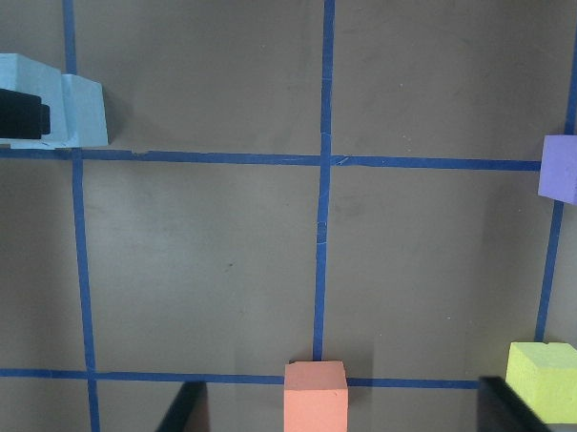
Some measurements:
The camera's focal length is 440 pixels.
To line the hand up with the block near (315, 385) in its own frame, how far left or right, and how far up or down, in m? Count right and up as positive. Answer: (-0.007, -0.116)
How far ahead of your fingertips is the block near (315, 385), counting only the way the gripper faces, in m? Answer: 0.249
